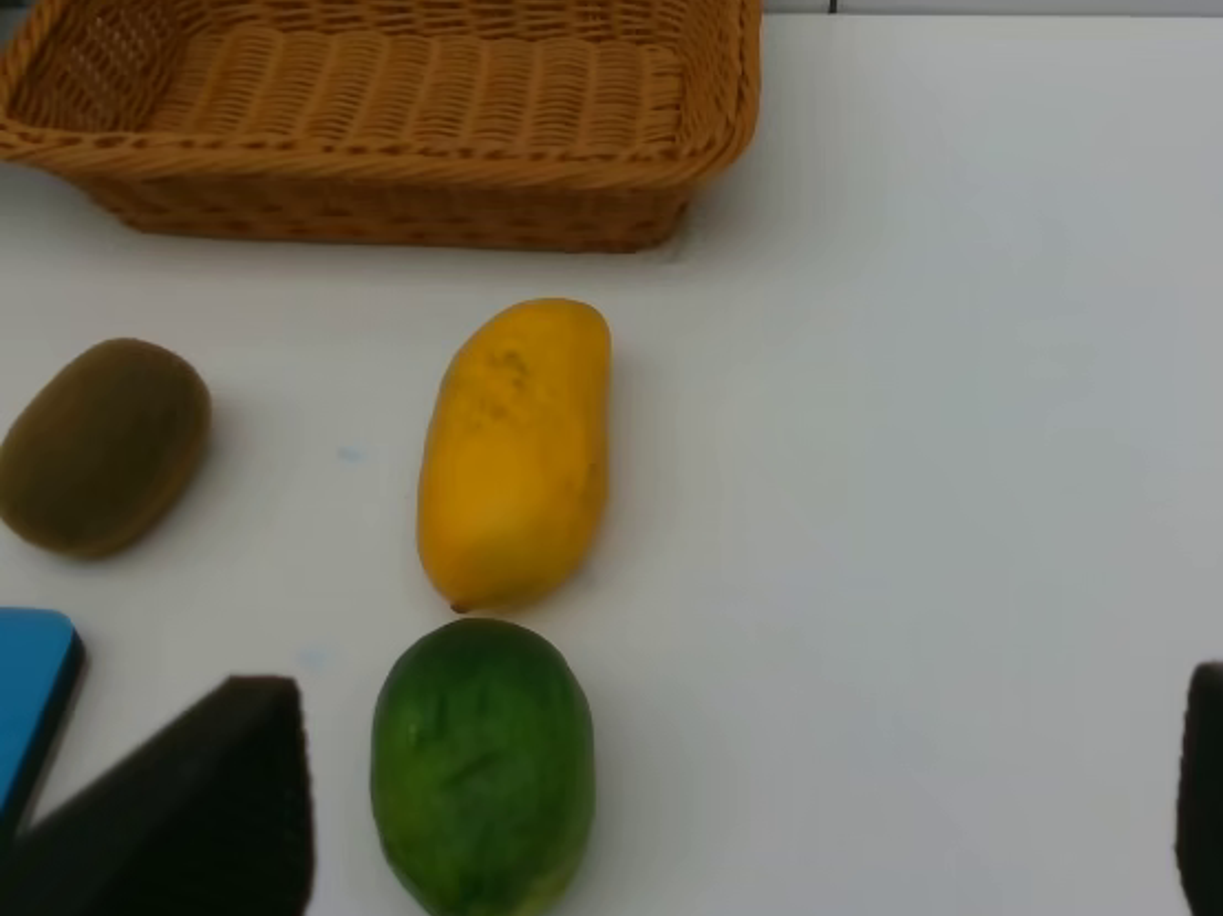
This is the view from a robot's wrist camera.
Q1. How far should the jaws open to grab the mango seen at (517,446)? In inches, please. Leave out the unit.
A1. 2.3

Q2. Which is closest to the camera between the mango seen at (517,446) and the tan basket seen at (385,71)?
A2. mango

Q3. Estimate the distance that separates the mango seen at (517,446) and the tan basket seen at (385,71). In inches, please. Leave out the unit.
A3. 10.5

